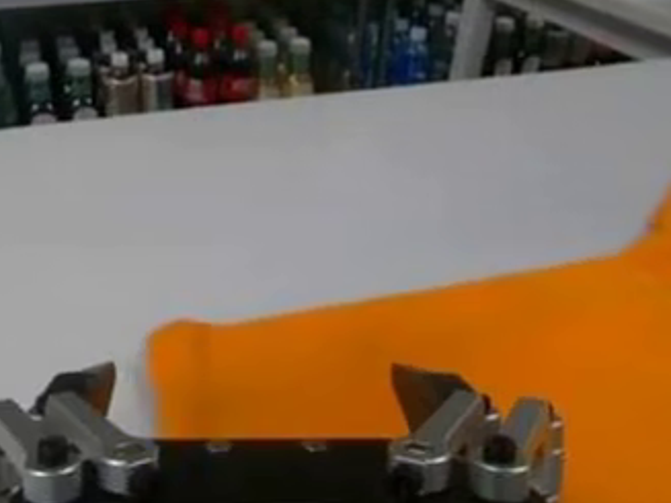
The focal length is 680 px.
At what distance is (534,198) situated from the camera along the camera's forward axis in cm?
45.1

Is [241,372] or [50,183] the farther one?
[50,183]

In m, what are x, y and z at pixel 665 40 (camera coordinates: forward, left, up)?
(0.884, -0.391, 0.257)

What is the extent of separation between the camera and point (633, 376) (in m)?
0.326

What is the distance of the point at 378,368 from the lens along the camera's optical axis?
308mm

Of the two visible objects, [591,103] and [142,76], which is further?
[142,76]

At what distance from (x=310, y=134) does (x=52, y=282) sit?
0.748 ft

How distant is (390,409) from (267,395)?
51mm

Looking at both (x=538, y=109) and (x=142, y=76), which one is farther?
(x=142, y=76)

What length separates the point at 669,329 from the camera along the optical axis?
0.356 metres

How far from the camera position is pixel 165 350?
290 millimetres

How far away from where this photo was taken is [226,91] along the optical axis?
1261 millimetres

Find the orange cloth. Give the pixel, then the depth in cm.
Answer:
[579,380], 32.0 cm

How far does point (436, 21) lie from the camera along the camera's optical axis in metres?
1.464

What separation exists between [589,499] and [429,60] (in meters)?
1.310

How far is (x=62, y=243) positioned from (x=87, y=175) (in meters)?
0.074

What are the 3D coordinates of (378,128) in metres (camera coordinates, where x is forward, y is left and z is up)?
(0.511, -0.030, 0.091)

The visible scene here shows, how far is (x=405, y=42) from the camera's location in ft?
4.634
